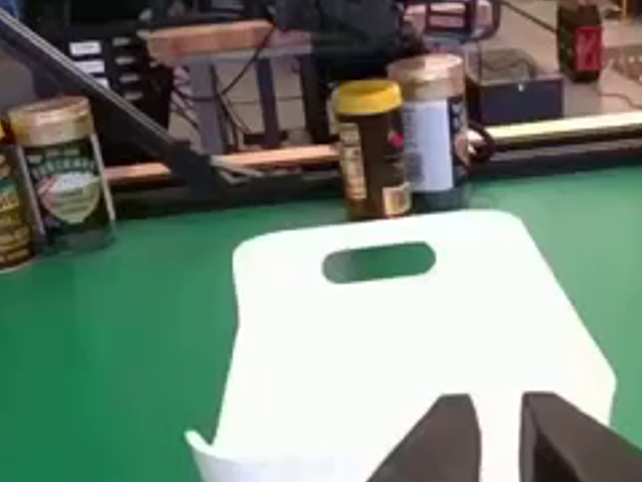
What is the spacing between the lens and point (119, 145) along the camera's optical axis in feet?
2.705

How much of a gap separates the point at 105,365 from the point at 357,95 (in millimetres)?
257

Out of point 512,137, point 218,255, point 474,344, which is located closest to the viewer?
point 474,344

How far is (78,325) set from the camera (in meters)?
0.570

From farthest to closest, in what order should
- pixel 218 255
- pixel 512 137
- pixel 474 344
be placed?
pixel 512 137 → pixel 218 255 → pixel 474 344

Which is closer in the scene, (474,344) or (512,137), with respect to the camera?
(474,344)

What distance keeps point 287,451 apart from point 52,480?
198mm

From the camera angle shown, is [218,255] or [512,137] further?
[512,137]

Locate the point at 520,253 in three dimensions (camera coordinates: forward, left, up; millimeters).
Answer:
(408, -96, -6)

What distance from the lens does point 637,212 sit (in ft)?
2.073

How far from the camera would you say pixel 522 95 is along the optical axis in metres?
2.448

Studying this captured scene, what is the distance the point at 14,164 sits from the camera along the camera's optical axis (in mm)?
680

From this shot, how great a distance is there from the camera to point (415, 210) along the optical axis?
2.256 ft

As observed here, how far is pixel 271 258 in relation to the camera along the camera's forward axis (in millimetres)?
429

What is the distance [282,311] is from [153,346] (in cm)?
13.0

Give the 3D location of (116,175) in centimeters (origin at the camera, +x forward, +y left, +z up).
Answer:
(81.0, 18.3, 5.8)

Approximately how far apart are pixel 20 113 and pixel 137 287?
172 mm

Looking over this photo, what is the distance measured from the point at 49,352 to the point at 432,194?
12.15 inches

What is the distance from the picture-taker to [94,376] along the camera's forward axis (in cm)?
50.2

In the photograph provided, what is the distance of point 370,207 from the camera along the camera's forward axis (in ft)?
2.118

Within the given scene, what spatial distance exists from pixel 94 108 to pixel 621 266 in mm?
446

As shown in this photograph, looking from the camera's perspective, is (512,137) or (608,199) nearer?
(608,199)

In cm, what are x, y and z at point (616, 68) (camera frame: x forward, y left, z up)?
(472.4, -164.3, 95.4)
